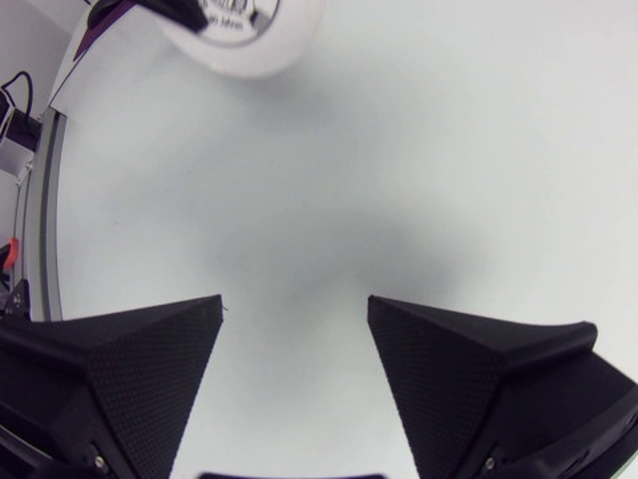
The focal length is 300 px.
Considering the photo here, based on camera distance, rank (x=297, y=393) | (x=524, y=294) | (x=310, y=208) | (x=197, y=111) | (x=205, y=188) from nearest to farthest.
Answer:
(x=524, y=294)
(x=297, y=393)
(x=310, y=208)
(x=205, y=188)
(x=197, y=111)

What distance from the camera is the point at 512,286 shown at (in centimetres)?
12.7

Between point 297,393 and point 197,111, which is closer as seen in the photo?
point 297,393

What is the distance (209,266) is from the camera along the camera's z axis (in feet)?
0.578

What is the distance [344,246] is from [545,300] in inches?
4.41

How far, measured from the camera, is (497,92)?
149mm

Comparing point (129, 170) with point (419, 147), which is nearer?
point (419, 147)

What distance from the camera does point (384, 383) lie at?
0.442 ft

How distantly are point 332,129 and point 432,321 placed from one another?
133 mm

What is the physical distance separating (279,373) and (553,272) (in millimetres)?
154

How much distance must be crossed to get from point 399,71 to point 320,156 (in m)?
0.080

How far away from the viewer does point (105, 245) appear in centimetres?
21.2

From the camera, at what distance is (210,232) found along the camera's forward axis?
182 millimetres

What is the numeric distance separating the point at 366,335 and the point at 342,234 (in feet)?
0.175

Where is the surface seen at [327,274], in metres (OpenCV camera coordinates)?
(0.005, 0.018, 0.155)

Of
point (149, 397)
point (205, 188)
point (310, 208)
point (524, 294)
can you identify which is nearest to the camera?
point (149, 397)

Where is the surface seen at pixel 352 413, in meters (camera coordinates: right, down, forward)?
(0.018, 0.088, 0.135)

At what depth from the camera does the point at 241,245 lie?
17.3 centimetres

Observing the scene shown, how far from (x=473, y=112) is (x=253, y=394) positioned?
0.675ft

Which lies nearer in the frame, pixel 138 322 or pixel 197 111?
pixel 138 322

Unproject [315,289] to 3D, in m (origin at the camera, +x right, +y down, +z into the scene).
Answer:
(-0.002, 0.026, 0.155)

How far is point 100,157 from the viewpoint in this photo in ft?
0.807

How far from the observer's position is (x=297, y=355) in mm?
150
